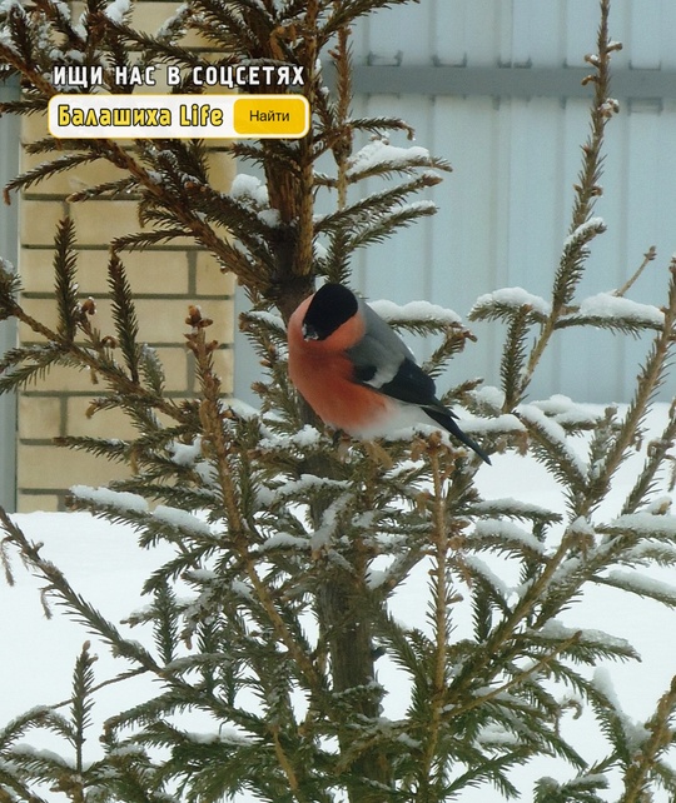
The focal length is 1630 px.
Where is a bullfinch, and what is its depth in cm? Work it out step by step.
Position in the image: (361, 369)
Opposite edges: (296, 312), (488, 462)
Span in pixels = √((488 − 296)² + (462 − 312)²) = 244 px
True span ≈ 14.3 cm
Depth = focal length × true span ÷ span in pixels = 1630 × 14.3 ÷ 244 = 95.5 cm
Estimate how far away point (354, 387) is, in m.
0.966
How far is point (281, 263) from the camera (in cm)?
97.1
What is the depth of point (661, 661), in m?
1.442
